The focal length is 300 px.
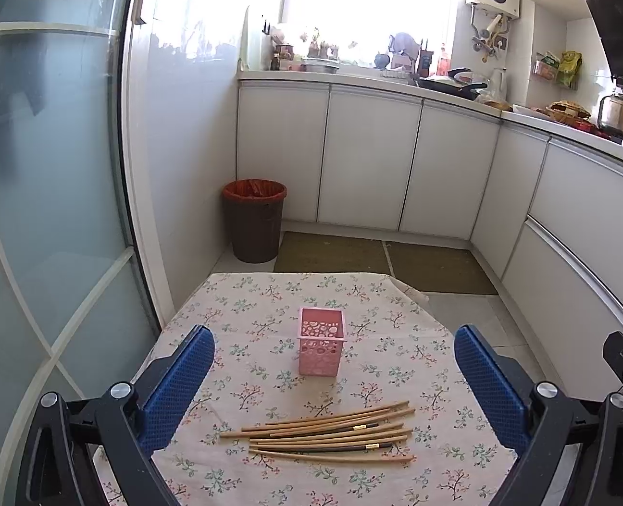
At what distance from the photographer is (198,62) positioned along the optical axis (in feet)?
2.436

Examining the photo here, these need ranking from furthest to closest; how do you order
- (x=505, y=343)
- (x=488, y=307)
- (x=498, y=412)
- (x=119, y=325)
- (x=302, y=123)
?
1. (x=302, y=123)
2. (x=488, y=307)
3. (x=505, y=343)
4. (x=119, y=325)
5. (x=498, y=412)

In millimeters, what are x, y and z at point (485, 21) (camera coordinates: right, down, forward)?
(1037, -1435, 1165)

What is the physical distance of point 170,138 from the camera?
2.359 feet

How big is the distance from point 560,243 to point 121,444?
1.086 meters

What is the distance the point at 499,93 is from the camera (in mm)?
1306

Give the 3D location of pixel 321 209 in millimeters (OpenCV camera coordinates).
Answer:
(49, -208, 1416)

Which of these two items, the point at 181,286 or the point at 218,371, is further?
the point at 181,286

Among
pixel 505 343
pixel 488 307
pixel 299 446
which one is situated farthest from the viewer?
pixel 488 307

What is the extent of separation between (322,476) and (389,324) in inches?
14.44

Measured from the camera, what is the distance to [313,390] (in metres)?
0.471

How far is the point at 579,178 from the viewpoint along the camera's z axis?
2.027 ft

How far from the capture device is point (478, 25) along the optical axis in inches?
47.11

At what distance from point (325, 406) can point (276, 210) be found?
2.814 ft

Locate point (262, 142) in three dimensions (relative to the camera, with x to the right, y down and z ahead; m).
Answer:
(-0.229, -0.494, 1.266)

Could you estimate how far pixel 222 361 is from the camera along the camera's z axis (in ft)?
1.667

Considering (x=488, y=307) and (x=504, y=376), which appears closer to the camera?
(x=504, y=376)

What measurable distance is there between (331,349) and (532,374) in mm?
824

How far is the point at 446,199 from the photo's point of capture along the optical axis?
132.1 cm

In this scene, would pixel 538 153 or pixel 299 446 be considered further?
pixel 538 153

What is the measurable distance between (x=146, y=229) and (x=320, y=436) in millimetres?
465

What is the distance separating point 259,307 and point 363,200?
0.893 meters

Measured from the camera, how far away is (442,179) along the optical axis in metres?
1.271
